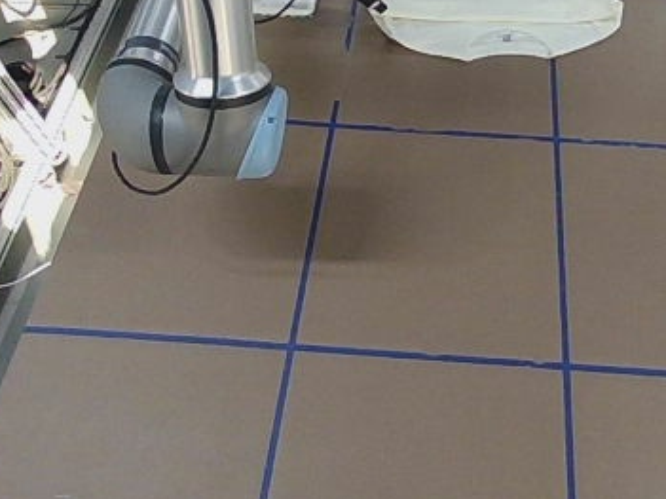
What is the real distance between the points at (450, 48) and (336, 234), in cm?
44.0
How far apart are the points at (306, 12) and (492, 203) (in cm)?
56.3
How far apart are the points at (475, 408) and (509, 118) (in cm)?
51.4
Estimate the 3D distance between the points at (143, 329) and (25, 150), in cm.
130.0
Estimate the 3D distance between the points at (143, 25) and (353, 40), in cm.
48.5
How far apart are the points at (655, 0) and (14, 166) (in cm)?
180.3
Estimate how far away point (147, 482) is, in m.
0.915
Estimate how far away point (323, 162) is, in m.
1.206
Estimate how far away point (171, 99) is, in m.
0.845
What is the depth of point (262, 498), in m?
0.909
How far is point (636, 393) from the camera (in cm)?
98.4
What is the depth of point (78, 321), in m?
1.039
